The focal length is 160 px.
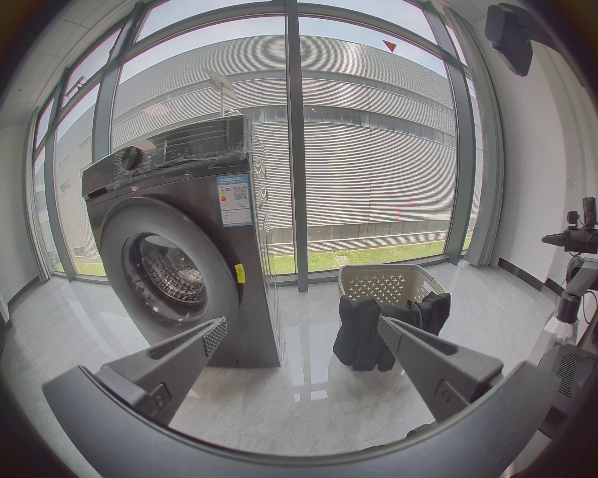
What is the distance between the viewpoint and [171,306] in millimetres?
442

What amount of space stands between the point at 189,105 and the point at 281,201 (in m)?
0.871

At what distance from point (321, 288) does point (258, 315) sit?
0.705 meters

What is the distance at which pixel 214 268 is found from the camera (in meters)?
0.328

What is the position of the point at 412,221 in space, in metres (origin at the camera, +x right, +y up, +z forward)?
(0.918, 0.139, 1.137)

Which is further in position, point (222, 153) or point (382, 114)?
point (382, 114)

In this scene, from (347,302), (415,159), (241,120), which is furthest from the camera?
(415,159)

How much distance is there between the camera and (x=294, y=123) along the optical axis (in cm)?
72.0

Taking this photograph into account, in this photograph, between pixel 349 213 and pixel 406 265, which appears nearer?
pixel 406 265

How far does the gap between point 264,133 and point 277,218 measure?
1.721 ft

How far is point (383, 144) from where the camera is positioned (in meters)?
0.911

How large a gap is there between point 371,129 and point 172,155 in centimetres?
109.0

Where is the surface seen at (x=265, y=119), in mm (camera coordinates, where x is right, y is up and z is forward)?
(-192, 699, 800)

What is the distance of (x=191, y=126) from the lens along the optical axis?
25.9cm

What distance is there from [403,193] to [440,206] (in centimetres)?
47.2

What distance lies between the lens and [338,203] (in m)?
1.023

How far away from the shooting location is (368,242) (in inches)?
45.30

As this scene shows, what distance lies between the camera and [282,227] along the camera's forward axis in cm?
102.1

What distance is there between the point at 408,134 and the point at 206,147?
1288mm

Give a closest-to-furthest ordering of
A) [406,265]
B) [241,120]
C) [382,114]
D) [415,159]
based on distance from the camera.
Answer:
[241,120]
[406,265]
[382,114]
[415,159]

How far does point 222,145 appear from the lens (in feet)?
0.910

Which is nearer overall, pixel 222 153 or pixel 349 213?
pixel 222 153

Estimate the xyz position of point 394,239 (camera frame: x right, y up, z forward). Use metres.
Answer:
(0.762, -0.004, 1.170)
